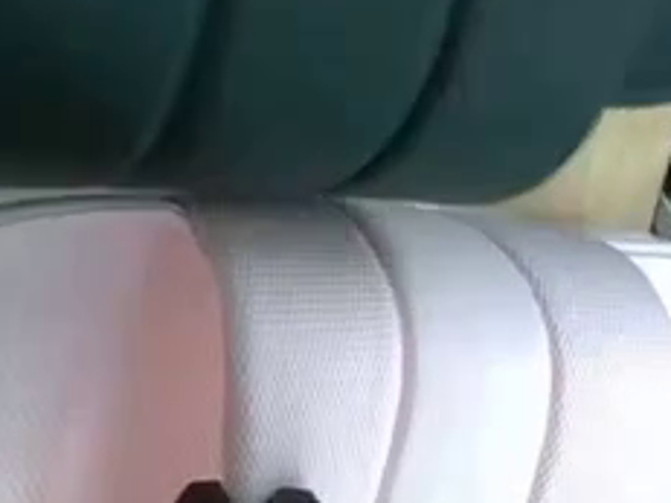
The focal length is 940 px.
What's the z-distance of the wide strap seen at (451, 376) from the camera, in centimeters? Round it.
12 centimeters
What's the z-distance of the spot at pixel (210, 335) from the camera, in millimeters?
112 millimeters
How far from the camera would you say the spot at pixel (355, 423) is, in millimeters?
113 millimeters
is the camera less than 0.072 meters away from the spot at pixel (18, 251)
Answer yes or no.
No
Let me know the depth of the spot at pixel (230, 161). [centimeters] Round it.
9 centimeters
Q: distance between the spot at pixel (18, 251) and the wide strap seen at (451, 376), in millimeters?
57 millimeters
